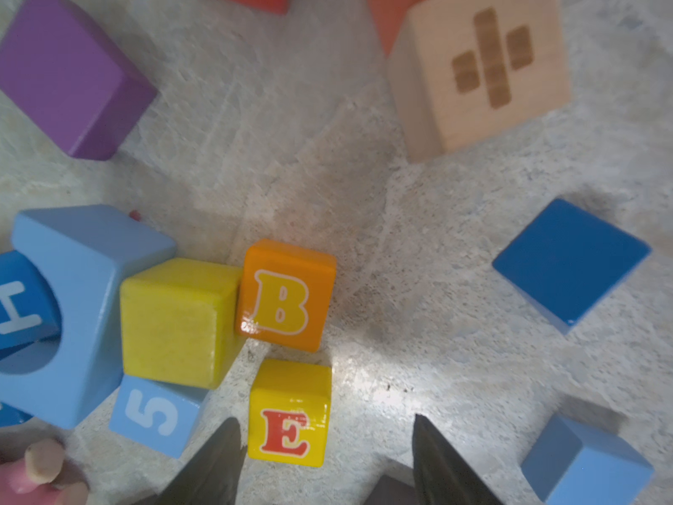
To get the tool pointing straight at the blue block @ [571, 256], which way do I go and by how much, in m? No need to be exact. Use signs: + is right and up.

(0.08, 0.05)

Report the depth value at the blue block @ [571, 256]. (in m) No need to be exact.

0.09

